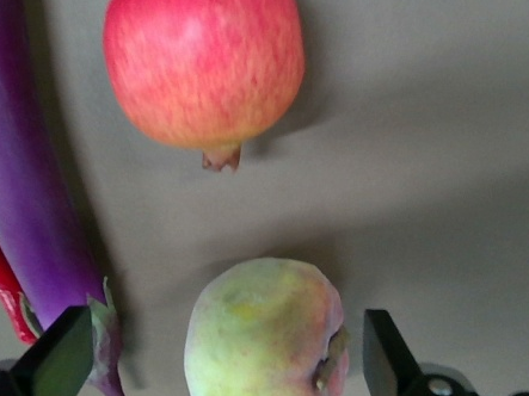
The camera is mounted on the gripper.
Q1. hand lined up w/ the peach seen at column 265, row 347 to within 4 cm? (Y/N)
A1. Y

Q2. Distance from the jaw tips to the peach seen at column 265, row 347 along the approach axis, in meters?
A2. 0.011

